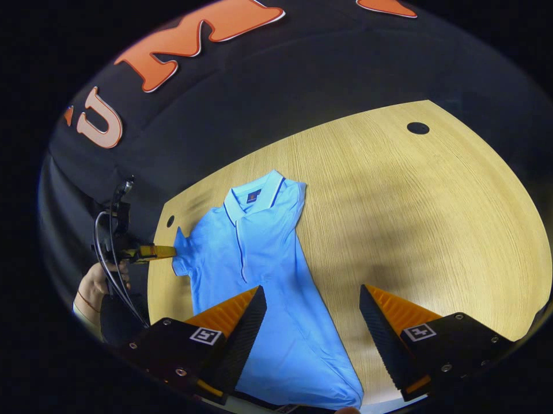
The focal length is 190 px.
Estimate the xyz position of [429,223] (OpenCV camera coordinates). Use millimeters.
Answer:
(211, 26, 192)

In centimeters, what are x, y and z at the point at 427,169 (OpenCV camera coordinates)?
(25.4, -7.7, 23.5)

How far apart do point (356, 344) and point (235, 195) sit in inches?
17.27

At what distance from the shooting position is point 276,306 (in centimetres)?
24.7

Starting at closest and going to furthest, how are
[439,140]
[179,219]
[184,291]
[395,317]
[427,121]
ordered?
[395,317] → [439,140] → [427,121] → [184,291] → [179,219]

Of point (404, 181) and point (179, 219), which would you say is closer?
point (404, 181)

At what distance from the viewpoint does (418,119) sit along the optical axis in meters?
0.300

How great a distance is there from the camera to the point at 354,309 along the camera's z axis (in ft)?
0.619

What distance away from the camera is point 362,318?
176mm

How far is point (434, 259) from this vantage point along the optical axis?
6.45 inches

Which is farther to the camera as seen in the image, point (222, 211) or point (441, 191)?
point (222, 211)

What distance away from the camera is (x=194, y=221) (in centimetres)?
52.5

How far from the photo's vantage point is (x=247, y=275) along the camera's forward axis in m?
0.313

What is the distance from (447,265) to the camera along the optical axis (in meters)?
0.147

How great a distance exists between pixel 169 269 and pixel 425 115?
88.5 centimetres

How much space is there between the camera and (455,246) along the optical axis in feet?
0.497

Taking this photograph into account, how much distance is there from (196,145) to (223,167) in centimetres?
14.3

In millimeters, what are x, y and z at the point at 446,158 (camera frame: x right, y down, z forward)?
(304, -108, 220)

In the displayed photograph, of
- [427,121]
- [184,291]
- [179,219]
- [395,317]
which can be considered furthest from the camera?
[179,219]

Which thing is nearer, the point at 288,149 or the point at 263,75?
the point at 263,75

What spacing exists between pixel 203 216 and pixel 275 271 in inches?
12.13

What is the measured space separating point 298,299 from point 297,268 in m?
0.056

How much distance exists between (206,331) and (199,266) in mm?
382
